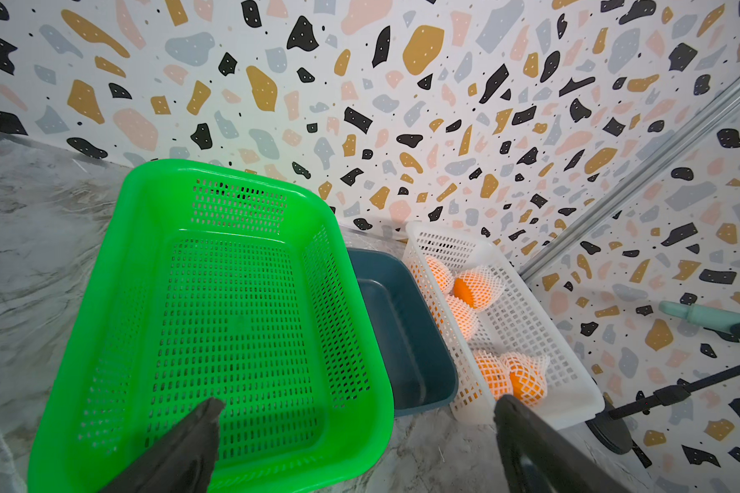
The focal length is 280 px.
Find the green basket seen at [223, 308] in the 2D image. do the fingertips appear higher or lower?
In the 2D image, the fingertips appear lower than the green basket seen at [223, 308].
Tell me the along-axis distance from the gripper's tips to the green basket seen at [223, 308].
0.231 metres more.
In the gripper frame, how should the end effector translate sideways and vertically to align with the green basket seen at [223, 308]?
Go 0.171 metres to the left and 0.135 metres down.
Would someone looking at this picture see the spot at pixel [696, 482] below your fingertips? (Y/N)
Y.
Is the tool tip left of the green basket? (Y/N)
N.
